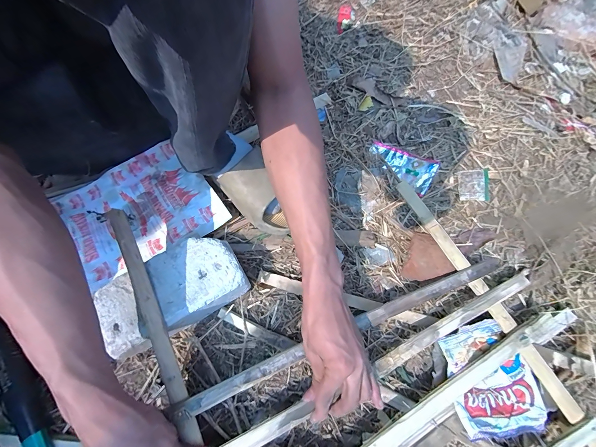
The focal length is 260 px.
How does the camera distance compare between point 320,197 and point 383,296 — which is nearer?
point 320,197

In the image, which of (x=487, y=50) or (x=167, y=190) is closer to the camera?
(x=167, y=190)

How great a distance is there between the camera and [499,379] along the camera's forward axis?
35.6cm

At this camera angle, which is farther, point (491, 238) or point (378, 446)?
point (491, 238)

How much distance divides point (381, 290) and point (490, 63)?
516 millimetres

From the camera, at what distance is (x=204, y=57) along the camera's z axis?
169 mm

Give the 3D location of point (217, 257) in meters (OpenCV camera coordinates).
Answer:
(-0.116, 0.049, 0.383)

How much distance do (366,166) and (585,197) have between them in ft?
1.24

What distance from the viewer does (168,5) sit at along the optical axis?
126mm

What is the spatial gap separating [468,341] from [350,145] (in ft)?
1.26

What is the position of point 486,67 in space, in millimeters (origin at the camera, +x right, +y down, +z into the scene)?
(385, -318, 540)

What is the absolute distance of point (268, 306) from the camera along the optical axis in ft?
1.38

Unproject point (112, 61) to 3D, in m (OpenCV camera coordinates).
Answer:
(-0.244, -0.213, 0.348)

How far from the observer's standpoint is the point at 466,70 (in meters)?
0.55

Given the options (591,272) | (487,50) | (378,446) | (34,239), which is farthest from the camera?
(487,50)

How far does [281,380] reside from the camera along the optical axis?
377 millimetres

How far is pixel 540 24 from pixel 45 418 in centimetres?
110.7

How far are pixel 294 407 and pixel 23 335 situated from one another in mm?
278

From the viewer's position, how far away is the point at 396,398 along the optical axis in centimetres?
36.7

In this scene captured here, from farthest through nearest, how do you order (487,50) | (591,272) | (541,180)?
(487,50) → (541,180) → (591,272)

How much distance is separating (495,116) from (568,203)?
0.657 feet

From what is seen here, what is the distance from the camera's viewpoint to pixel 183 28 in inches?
5.57

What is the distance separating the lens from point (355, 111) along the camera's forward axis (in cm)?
54.7
